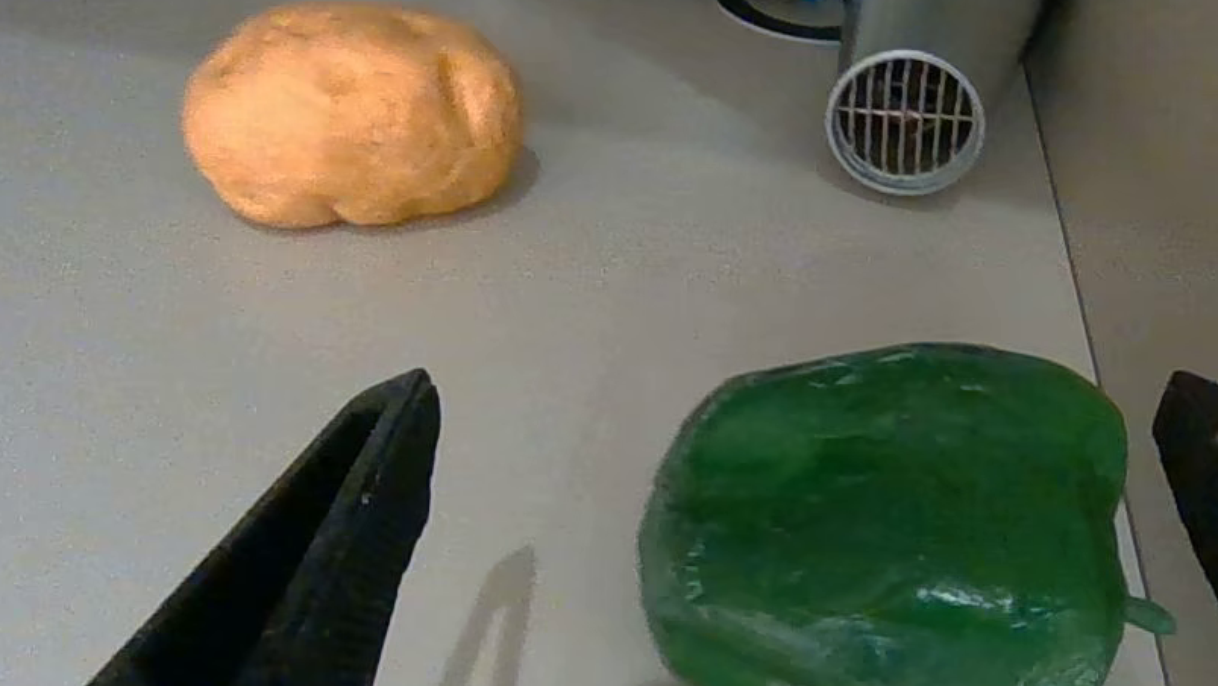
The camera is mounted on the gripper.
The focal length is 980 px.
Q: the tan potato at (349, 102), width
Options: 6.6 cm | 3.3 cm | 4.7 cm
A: 6.6 cm
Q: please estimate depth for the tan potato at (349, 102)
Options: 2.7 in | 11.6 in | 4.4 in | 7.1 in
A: 11.6 in
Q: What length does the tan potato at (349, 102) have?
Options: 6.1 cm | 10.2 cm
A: 10.2 cm
